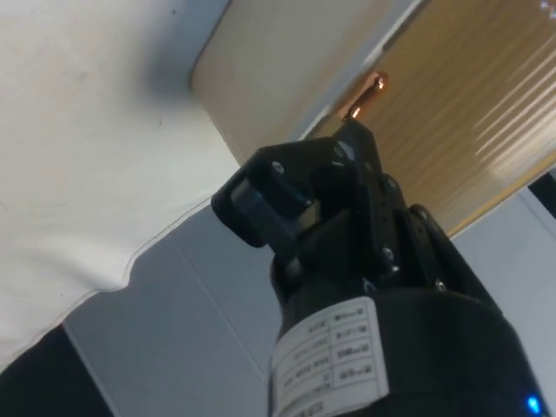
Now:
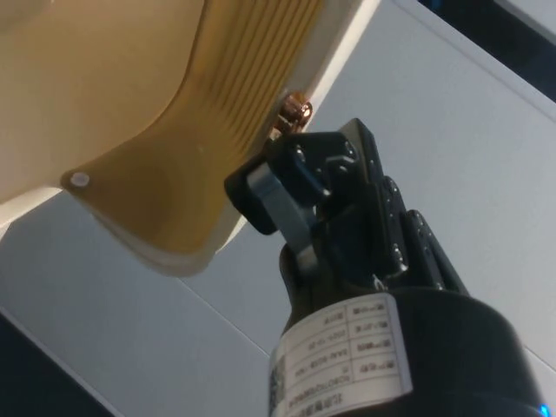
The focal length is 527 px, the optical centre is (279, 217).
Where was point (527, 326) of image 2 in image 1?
out of view
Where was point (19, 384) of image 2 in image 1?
[50, 377]
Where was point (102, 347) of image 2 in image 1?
[136, 364]
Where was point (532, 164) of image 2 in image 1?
out of view
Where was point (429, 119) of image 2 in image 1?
[483, 243]
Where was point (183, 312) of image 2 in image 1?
[222, 351]
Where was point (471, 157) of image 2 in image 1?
[511, 284]
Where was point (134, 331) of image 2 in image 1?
[170, 357]
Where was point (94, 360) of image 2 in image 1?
[123, 375]
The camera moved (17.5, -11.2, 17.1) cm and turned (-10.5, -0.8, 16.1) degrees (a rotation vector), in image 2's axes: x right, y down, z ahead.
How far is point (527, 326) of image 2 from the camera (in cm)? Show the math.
Same point in image 1: out of view, so can't triangulate
Estimated depth ≈ 117.8 cm
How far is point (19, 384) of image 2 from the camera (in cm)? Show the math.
Same point in image 1: (50, 377)
Lens distortion: small
With the camera's turn undone = (50, 377) rotated by (10.5, 0.8, -16.1) degrees = (106, 329)
Shift in x = 106 - 19 = 87 px
Pixels from centre = 106 - 279 = -173 px
Depth = (focal length · move right - pixels from centre · move ahead) / shift = (527 · 17.5 - (-173) · 17.1) / 87 = (9222.5 - (-2958.3)) / 87 = 12180.8 / 87 = 140.0 cm
